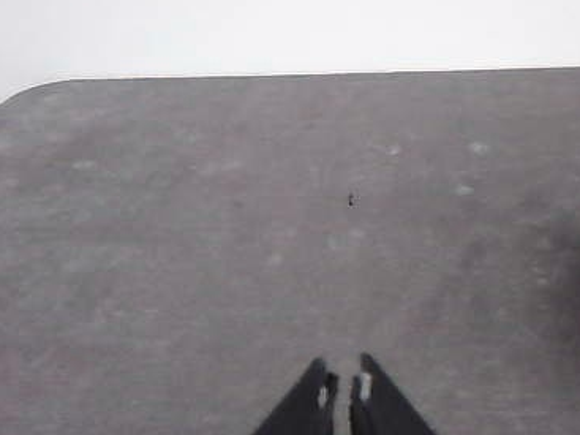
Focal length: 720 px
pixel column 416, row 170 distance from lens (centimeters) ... 51
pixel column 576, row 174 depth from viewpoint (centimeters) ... 48
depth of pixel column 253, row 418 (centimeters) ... 31
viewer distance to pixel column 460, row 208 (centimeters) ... 46
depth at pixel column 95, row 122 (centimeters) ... 66
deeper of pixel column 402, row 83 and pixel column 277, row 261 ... pixel column 402, row 83
